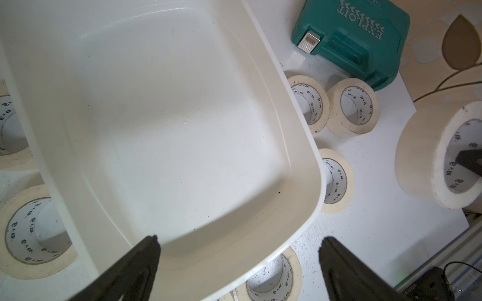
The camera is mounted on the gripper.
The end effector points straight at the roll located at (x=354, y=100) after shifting 265 millimeters right and 7 millimeters up.
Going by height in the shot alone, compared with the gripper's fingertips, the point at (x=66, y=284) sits lower.
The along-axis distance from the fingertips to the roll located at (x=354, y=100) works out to 334 millimeters.
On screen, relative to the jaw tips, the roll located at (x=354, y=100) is higher.
